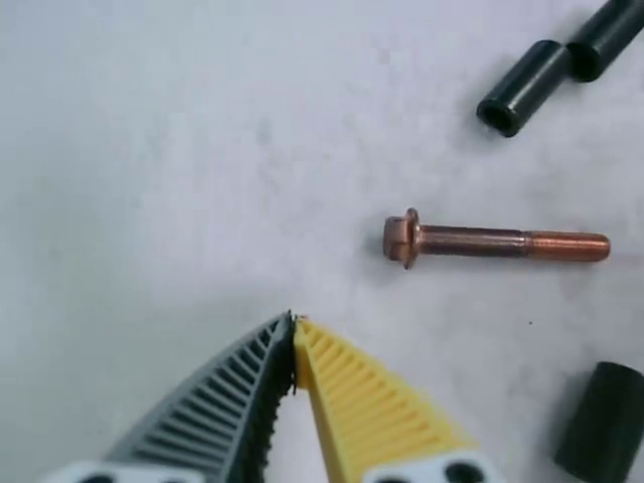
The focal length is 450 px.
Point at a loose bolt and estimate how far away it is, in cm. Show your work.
Pixel: (494, 244)
Edges: (383, 239), (583, 232)
Apparent size = √((583 − 383)² + (239 − 232)²) = 200 px
Physical size ≈ 6.7 cm
Distance from the camera = focal length × physical size ÷ apparent size = 450 × 6.7 ÷ 200 = 15.1 cm
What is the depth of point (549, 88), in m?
0.162
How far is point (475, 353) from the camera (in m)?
0.149
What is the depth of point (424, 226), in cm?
15.4
